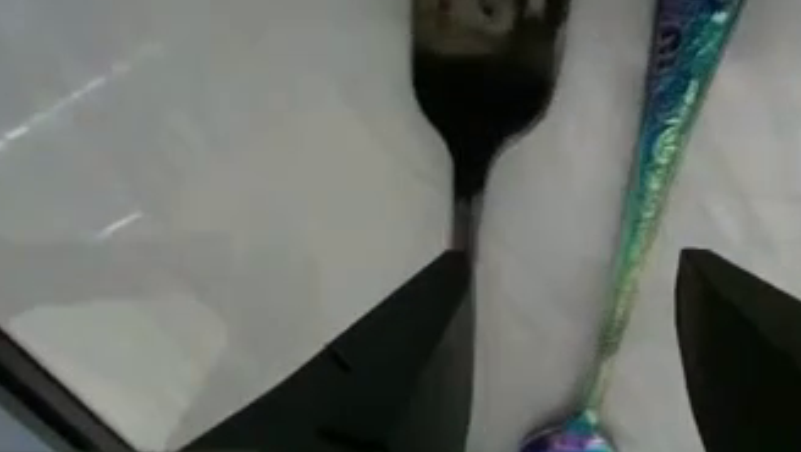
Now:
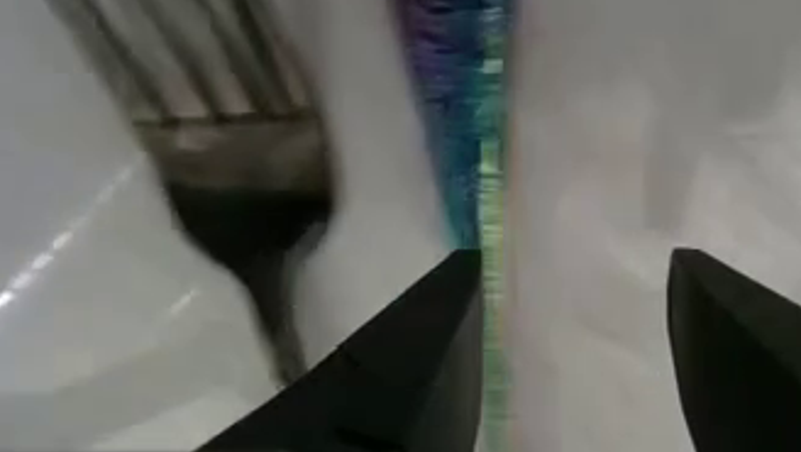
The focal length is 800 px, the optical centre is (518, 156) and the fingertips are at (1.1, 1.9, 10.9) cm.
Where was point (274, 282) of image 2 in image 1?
[481, 163]
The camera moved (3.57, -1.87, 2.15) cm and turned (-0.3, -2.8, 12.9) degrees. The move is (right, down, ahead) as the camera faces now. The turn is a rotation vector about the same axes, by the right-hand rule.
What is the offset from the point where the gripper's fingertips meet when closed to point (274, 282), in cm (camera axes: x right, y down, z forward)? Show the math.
In image 1: (481, 163)
Lens distortion: small
Without the rotation = (481, 163) rotated by (0.3, 2.8, -12.9) degrees = (522, 163)
Shift in x = 522 - 274 = 248 px
Pixels from centre = 522 - 518 = 4 px
Depth = (focal length * move right - pixels from centre * move ahead) / shift = (800 * 3.57 - 4 * 2.15) / 248 = (2856 - 8.6) / 248 = 2847.4 / 248 = 11.5 cm
Right of the camera = (x - centre x) * depth / focal length = (274 - 518) * 11.5 / 800 = -3.5 cm
Down from the camera = (y - centre y) * depth / focal length = (282 - 156) * 11.5 / 800 = 1.8 cm
From the fingertips = (right, down, depth) - fingertips = (-3.5, 1.8, 11.5) - (1.1, 1.9, 10.9) = (-4.6, -0.1, 0.6) cm
Between the fingers? maybe
